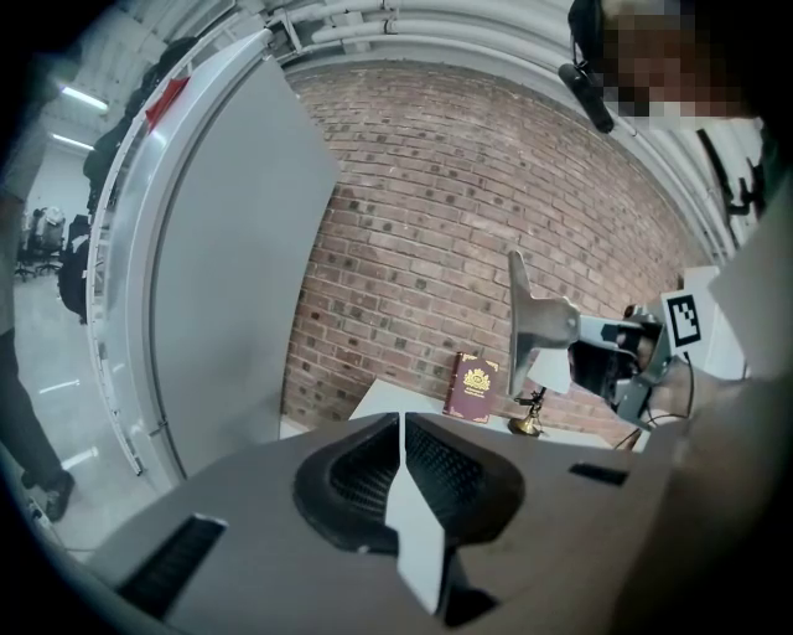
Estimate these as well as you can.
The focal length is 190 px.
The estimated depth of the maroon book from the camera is 59.1cm.
